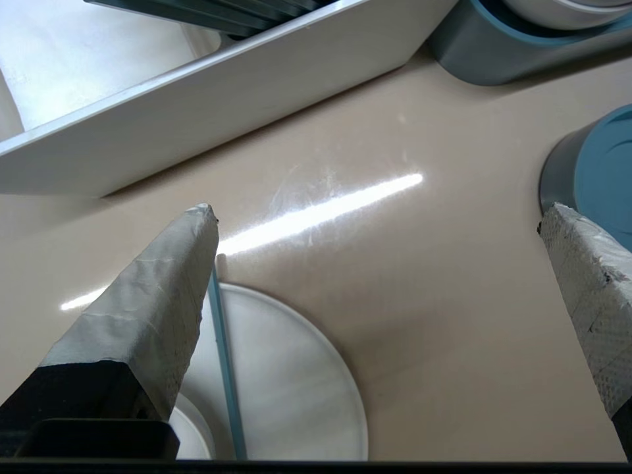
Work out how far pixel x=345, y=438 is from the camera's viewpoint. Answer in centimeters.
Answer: around 30.6 centimeters
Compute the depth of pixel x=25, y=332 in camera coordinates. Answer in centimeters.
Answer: around 30.9 centimeters
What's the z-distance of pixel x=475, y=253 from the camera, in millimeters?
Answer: around 322 millimeters
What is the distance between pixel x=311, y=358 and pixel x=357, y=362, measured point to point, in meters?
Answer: around 0.036 meters
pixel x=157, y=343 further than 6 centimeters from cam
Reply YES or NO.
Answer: YES
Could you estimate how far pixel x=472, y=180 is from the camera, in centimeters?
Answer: around 32.3 centimeters
